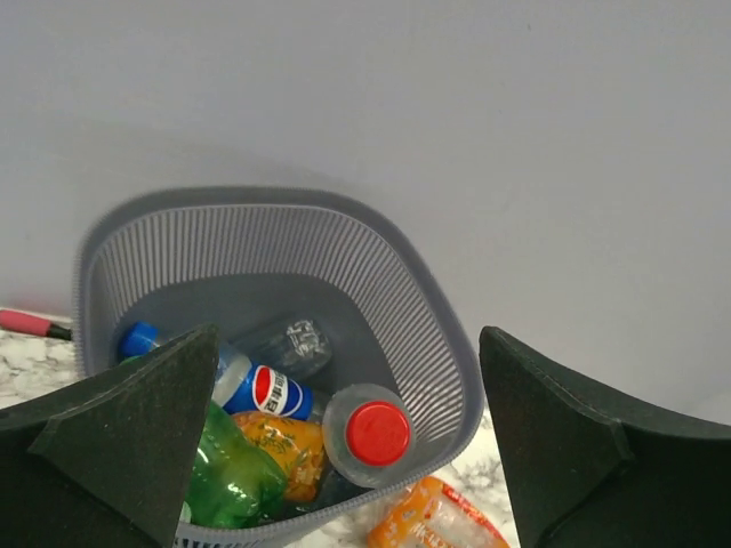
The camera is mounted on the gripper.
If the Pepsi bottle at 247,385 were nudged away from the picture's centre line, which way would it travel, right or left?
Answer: Left.
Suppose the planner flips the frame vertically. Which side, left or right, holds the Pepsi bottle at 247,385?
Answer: Left.
